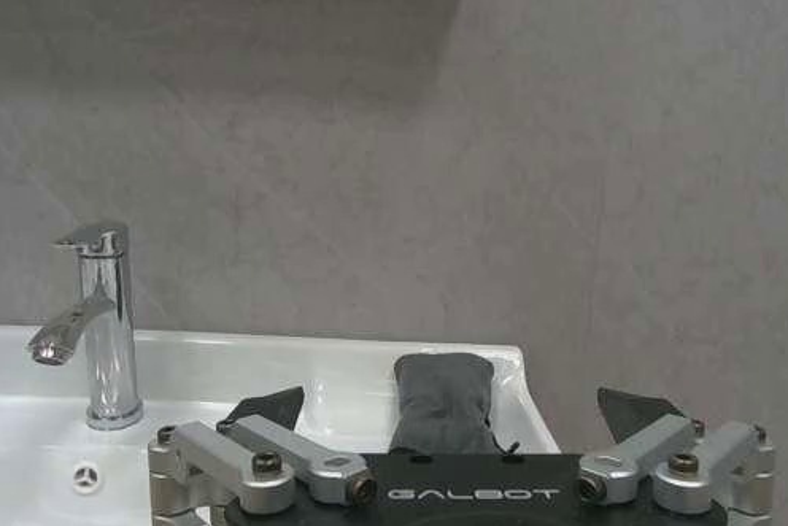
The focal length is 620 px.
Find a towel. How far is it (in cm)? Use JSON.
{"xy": [444, 401], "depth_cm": 55.0}
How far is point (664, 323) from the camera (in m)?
0.684
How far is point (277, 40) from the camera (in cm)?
59.1
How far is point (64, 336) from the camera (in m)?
0.466
